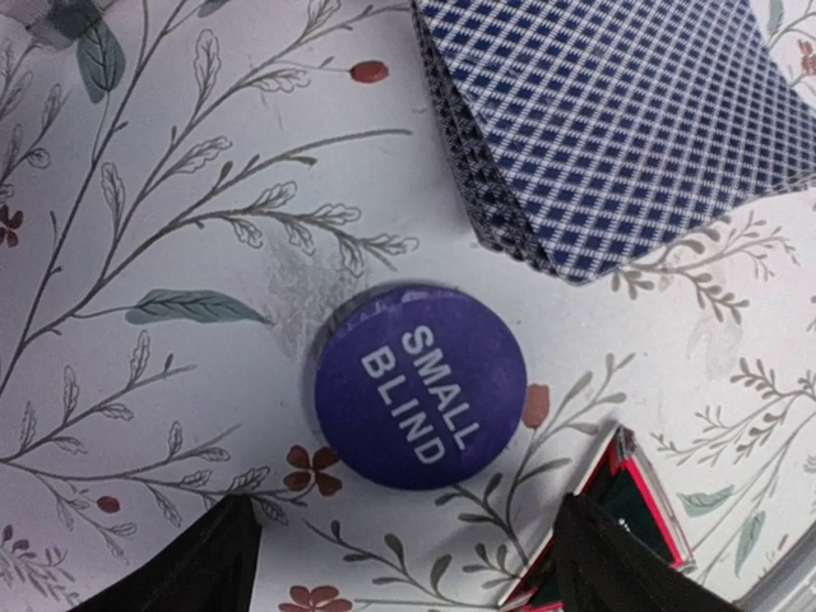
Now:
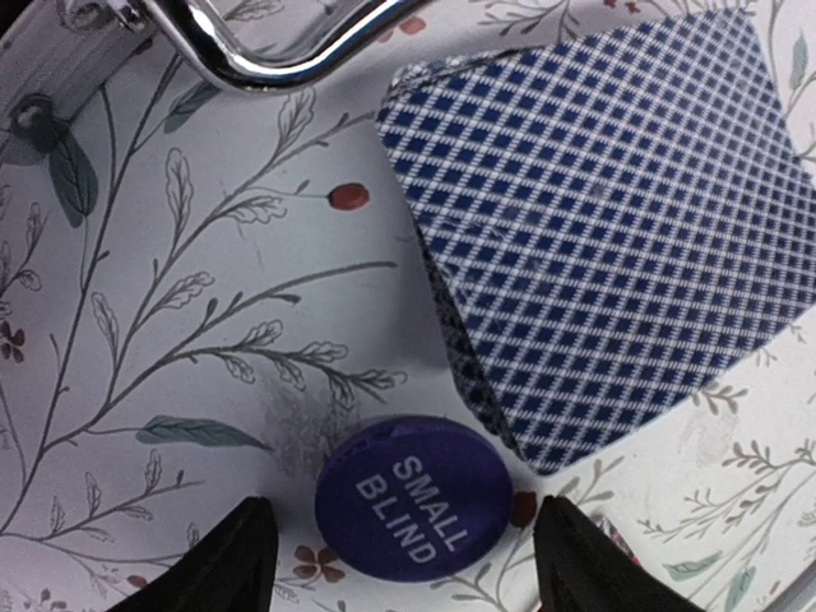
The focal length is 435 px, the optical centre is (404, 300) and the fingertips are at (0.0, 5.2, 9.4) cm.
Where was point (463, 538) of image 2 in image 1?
[474, 433]
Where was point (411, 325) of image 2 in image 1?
[424, 191]
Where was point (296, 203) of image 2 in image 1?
[319, 75]
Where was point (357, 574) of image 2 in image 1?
[356, 482]
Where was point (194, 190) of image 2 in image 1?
[221, 64]
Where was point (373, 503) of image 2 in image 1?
[378, 383]
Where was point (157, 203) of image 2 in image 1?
[183, 76]
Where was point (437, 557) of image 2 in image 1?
[446, 457]
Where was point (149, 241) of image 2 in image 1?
[170, 110]
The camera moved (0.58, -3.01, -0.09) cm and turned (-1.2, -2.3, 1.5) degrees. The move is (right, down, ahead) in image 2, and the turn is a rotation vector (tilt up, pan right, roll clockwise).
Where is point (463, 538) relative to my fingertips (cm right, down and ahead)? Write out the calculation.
Match in image 1: (474, 433)
Lens distortion: too large to triangulate
Depth by eye ≈ 9.4 cm
Right of the camera ≈ 1.4 cm
Down from the camera ≈ 5.8 cm
Offset = (right, down, depth) − fingertips = (1.4, 5.8, 9.4) − (0.0, 5.2, 9.4) = (1.4, 0.6, 0.0) cm
Between the fingers? yes
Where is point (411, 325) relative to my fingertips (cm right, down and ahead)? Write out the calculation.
Match in image 1: (424, 191)
Lens distortion: small
Without the rotation = (424, 191) rotated by (1.2, 2.3, -1.5) degrees = (439, 180)
Shift in y = 180 − 325 = -145 px
Pixels from centre = 180 − 300 = -120 px
Depth = (focal length × move down − pixels from centre × move ahead) / shift = (435 × (-3.01) − (-120) × (-0.09)) / (-145) = (-1309.35 − 10.8) / (-145) = -1320.15 / (-145) = 9.1 cm
Right of the camera = (x − centre x) × depth / focal length = (411 − 404) × 9.1 / 435 = 0.1 cm
Down from the camera = (y − centre y) × depth / focal length = (325 − 300) × 9.1 / 435 = 0.5 cm
Offset = (right, down, depth) − fingertips = (0.1, 0.5, 9.1) − (0.0, 5.2, 9.4) = (0.1, -4.7, -0.3) cm
Between the fingers? no
